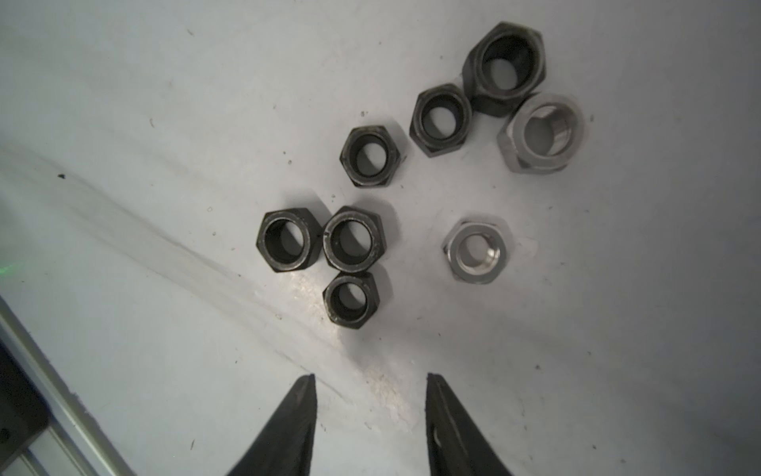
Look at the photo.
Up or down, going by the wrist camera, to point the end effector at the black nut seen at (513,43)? up
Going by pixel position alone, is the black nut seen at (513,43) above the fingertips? yes
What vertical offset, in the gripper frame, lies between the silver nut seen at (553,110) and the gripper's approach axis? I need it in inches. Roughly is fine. 3 up
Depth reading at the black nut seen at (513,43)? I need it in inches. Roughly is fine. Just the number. 4
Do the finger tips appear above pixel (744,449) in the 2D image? yes
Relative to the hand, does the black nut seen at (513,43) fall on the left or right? right
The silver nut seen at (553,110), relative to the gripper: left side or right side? right
